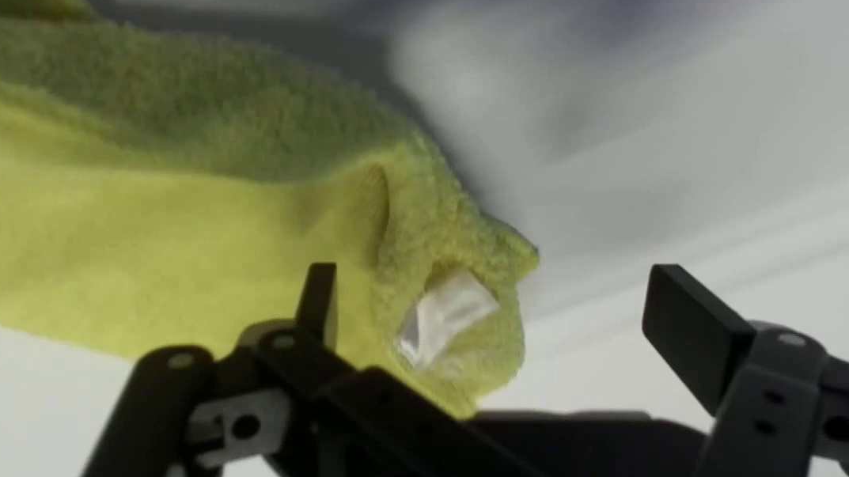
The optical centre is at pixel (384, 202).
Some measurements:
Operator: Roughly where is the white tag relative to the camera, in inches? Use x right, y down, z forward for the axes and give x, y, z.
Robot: (0.9, 1.2, 6.9)
